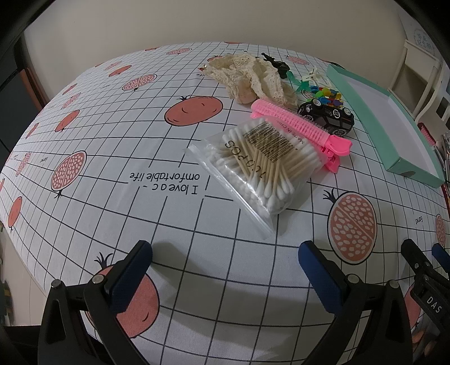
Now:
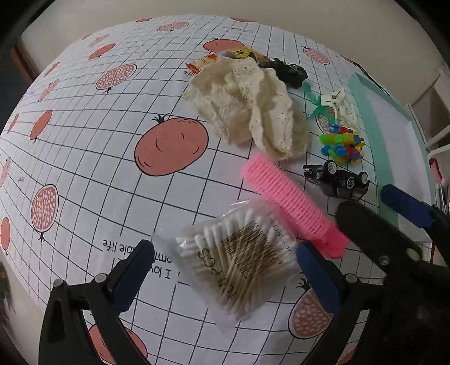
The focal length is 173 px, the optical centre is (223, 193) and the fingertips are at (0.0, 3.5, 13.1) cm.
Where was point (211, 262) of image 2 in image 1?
[237, 150]
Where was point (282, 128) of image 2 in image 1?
[274, 84]
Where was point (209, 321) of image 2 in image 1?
[242, 238]
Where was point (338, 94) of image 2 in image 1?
[313, 71]
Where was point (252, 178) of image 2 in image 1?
[260, 109]
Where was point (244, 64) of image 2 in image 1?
[241, 57]
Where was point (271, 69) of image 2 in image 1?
[261, 58]
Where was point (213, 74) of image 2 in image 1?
[221, 64]
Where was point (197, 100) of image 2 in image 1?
[214, 71]
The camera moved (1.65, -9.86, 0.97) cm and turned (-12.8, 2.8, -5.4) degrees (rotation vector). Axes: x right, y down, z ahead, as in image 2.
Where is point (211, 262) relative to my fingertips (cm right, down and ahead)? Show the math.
In image 1: (237, 150)
Lens distortion: small
Without the rotation = (237, 150) rotated by (12.8, -2.8, 5.4) degrees = (236, 107)
Shift in y = 107 − 262 = -155 px
Pixels from centre = 107 − 193 = -86 px
Depth = (focal length × move down − pixels from centre × move ahead) ÷ shift = (173 × (-9.86) − (-86) × 0.97) ÷ (-155) = (-1705.78 − (-83.42)) ÷ (-155) = -1622.36 ÷ (-155) = 10.5 cm
Right of the camera ≈ -0.8 cm
Down from the camera ≈ 4.4 cm
From the fingertips = (right, down, depth) − fingertips = (-0.8, 4.4, 10.5) − (0.0, 3.5, 13.1) = (-0.8, 0.9, -2.6) cm
Between the fingers? maybe
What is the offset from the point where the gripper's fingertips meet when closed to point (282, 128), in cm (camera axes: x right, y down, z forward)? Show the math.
In image 1: (274, 84)
Lens distortion: too large to triangulate
Depth by eye ≈ 12.2 cm
Right of the camera ≈ 4.6 cm
Down from the camera ≈ -5.1 cm
From the fingertips = (right, down, depth) − fingertips = (4.6, -5.1, 12.2) − (0.0, 3.5, 13.1) = (4.6, -8.6, -0.9) cm
Between the fingers? no
